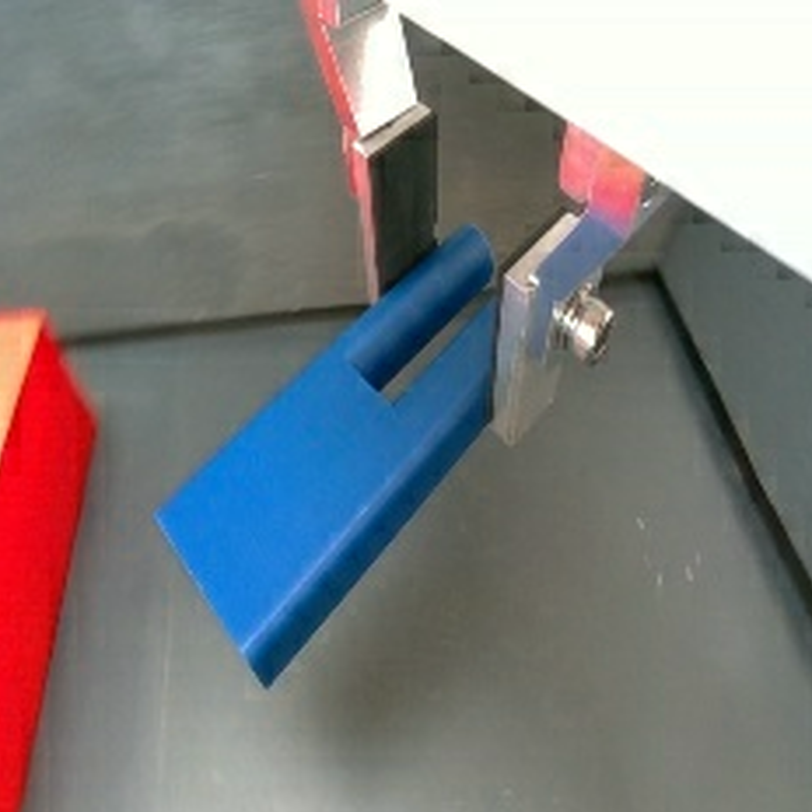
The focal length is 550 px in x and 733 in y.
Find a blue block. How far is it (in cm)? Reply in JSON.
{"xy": [274, 530], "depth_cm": 11.3}
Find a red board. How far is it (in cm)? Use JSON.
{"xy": [43, 432], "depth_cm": 20.7}
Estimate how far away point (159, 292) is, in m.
0.27
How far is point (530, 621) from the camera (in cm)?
21.3
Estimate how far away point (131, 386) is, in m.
0.26
